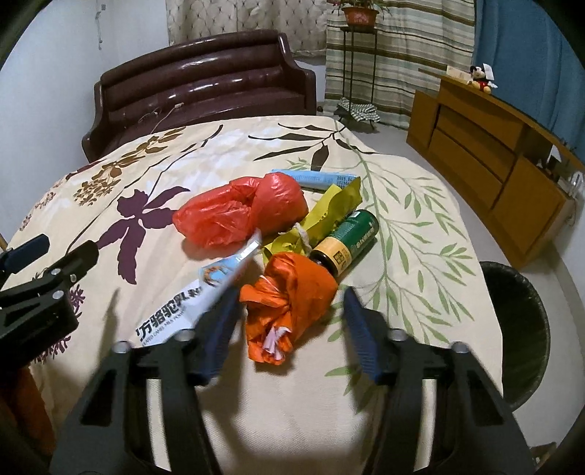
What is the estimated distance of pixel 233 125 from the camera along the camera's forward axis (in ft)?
1.31

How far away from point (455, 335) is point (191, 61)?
230.2cm

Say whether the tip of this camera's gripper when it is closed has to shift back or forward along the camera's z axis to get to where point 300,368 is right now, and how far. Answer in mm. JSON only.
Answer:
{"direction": "back", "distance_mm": 22}

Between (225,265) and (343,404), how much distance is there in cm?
9.9

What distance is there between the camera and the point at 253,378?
0.337 feet

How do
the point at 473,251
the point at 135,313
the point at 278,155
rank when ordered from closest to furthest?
the point at 135,313, the point at 473,251, the point at 278,155

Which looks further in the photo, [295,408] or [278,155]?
[278,155]

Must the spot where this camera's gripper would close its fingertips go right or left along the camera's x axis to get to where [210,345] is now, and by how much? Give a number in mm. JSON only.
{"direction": "left", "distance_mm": 30}

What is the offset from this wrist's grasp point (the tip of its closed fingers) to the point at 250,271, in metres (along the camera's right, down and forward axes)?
(-0.029, -0.012, 0.022)

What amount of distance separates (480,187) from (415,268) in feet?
4.29

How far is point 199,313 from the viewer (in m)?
0.11

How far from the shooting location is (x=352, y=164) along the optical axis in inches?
9.67

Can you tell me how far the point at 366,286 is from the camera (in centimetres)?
14.0

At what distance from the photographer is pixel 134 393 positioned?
0.144 feet

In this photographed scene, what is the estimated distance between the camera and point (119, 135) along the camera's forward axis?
129.0 centimetres

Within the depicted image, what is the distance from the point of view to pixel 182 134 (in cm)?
39.6

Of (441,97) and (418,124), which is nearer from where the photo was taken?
(441,97)

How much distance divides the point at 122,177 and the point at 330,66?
225.6cm

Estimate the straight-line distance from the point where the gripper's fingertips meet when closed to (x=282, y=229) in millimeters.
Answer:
49

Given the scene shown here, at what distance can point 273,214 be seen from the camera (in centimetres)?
14.9

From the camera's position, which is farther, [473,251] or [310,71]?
[310,71]

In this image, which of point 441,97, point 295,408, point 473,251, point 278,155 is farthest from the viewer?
point 441,97

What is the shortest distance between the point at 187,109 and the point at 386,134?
1699 millimetres

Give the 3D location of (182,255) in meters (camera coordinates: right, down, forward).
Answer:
(-0.085, 0.016, 0.161)

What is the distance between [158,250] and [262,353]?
0.12 m

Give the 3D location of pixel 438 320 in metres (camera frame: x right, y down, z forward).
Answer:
(0.094, 0.054, 0.115)

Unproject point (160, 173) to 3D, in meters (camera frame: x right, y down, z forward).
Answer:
(-0.174, -0.083, 0.253)
